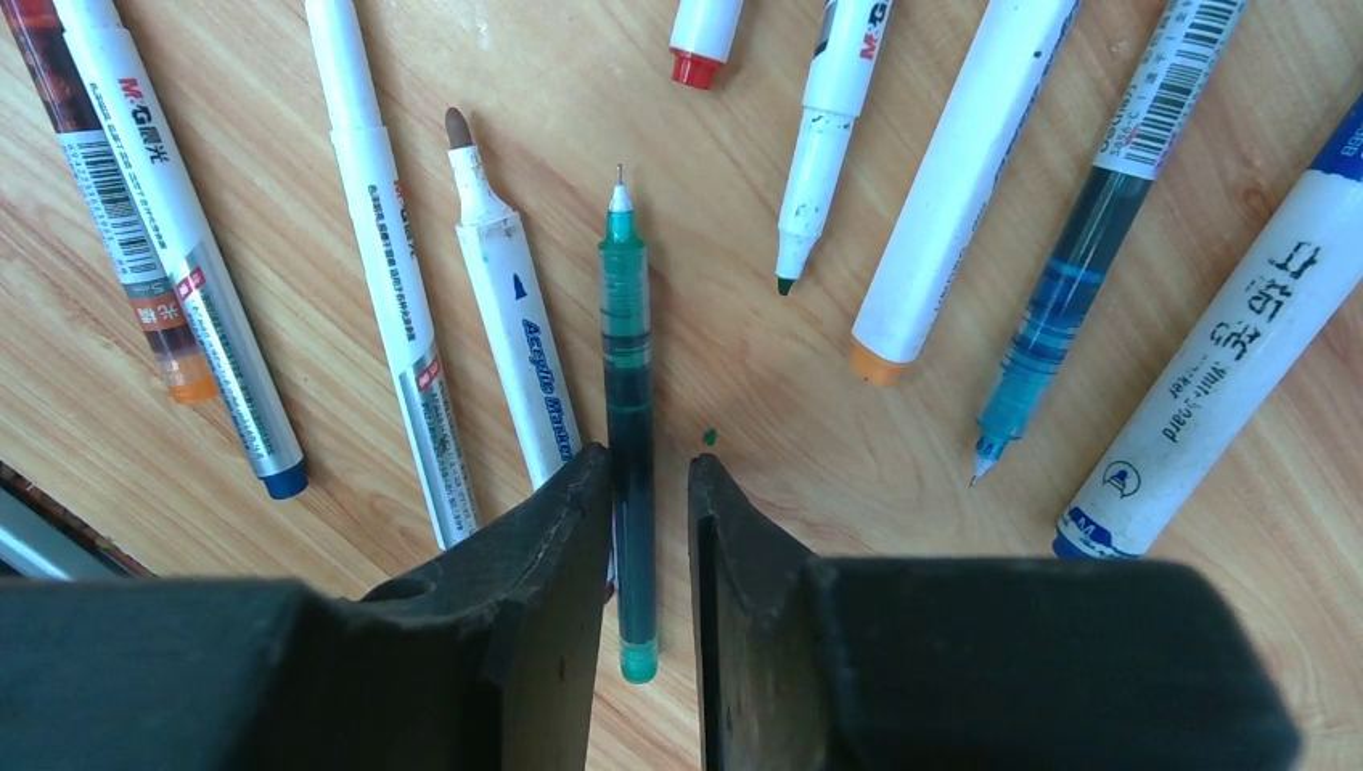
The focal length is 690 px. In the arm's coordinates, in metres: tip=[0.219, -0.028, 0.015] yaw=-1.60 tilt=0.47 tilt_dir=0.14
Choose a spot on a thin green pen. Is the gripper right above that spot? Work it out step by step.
Thin green pen: at (627, 320)
Where the gripper would land: (646, 464)
Error right in the picture ≈ -0.002 m
Error up in the picture ≈ 0.034 m
Picture right, in the arm's axes = (cos(yaw), sin(yaw)) = (cos(-1.60), sin(-1.60)) = (-0.029, -1.000)
Picture up, in the arm's axes = (-sin(yaw), cos(yaw)) = (1.000, -0.029)
Move = error right × picture right + error up × picture up = -0.002 × (-0.029, -1.000) + 0.034 × (1.000, -0.029) = (0.034, 0.001) m
New position = tip + move = (0.219, -0.028) + (0.034, 0.001) = (0.253, -0.027) m
Distance to move = √(0.034² + 0.001²) = 0.034 m
Lined up (within 0.02 m)? 0.034 ≥ 0.02, so no
